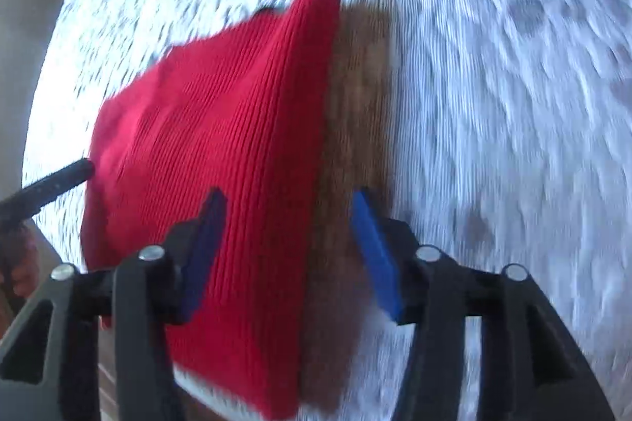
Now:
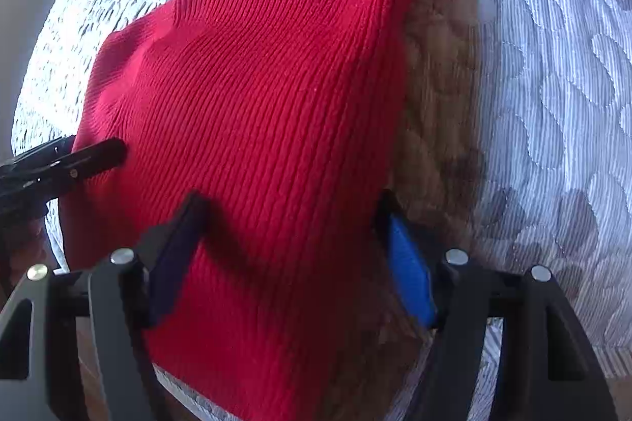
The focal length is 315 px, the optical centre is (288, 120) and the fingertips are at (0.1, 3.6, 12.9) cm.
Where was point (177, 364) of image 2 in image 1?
[187, 355]
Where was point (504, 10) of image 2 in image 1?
[406, 60]
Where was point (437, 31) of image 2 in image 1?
[352, 84]
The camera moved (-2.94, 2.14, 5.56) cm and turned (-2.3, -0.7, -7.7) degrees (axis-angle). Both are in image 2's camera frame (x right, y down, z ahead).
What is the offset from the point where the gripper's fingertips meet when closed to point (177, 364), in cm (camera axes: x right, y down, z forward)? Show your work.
Same point in image 1: (187, 355)
Lens distortion: too large to triangulate
Depth by eye ≈ 12.6 cm
Right of the camera ≈ -6.1 cm
Down from the camera ≈ 13.5 cm
From the fingertips = (right, down, depth) - fingertips = (-6.1, 13.5, 12.6) - (0.1, 3.6, 12.9) = (-6.2, 9.9, -0.3) cm
If I closed now, would that point be between the fingertips? no
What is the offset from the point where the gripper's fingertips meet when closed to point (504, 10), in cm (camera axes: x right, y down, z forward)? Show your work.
Same point in image 1: (406, 60)
Lens distortion: too large to triangulate
Depth by eye ≈ 12.6 cm
Right of the camera ≈ 11.1 cm
Down from the camera ≈ -5.6 cm
From the fingertips = (right, down, depth) - fingertips = (11.1, -5.6, 12.6) - (0.1, 3.6, 12.9) = (11.0, -9.2, -0.3) cm
If I closed now, would that point be between the fingertips? no
